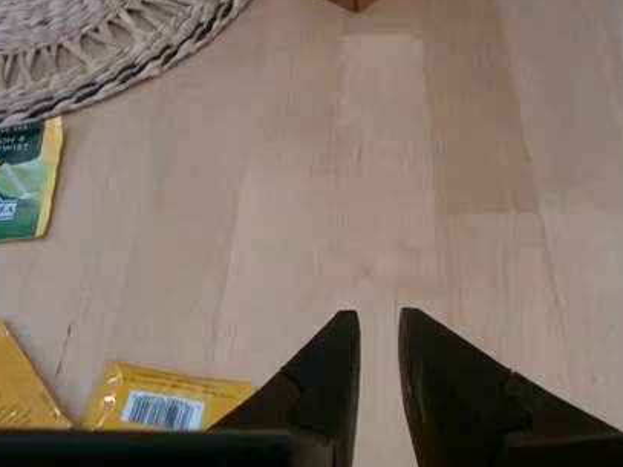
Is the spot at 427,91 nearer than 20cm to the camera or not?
No
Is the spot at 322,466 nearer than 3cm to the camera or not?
No
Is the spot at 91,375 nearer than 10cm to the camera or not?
No
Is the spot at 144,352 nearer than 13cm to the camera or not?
No
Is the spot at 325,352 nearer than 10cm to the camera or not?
Yes
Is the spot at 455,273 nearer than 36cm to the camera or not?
Yes
